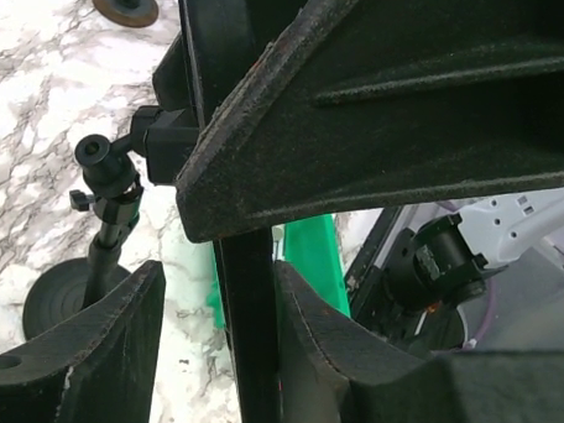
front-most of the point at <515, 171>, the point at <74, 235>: the point at <515, 171>
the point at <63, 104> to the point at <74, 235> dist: 17.1 cm
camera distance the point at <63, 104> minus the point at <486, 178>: 44.3 cm
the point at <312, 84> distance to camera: 8.8 cm
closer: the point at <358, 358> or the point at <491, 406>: the point at <491, 406>
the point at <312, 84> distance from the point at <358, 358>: 4.8 cm
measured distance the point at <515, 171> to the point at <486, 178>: 0.6 cm
